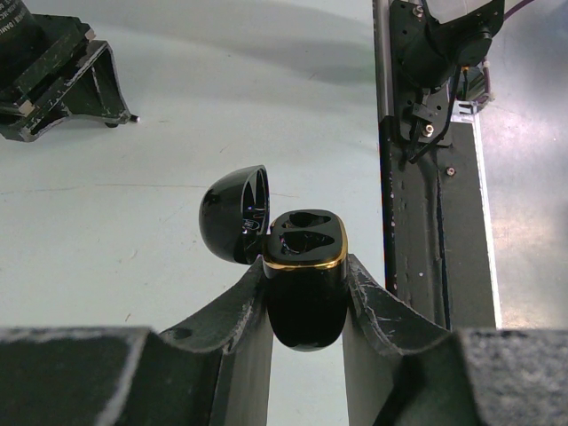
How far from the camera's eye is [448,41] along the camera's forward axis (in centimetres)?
35.3

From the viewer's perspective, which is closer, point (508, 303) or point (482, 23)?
point (482, 23)

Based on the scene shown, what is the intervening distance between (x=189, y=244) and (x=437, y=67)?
0.321 meters

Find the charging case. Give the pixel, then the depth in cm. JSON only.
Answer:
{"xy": [304, 306], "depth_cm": 9.7}

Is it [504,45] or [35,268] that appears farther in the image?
[504,45]

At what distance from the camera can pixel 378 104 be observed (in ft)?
1.473

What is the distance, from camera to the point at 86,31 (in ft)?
0.939

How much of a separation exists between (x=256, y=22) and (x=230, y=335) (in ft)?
1.436

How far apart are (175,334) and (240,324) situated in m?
0.013

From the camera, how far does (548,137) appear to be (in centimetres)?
48.5

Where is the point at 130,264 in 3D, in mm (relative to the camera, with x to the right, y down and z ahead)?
(-134, 45, 349)

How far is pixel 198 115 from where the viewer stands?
397mm

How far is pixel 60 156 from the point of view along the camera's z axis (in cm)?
36.1

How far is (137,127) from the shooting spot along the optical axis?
381mm

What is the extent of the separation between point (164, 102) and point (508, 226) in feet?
1.341

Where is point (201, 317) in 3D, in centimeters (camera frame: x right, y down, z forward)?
(-1.8, 2.3, 8.6)

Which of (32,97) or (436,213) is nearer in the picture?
(32,97)

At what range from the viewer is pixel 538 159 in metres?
0.470
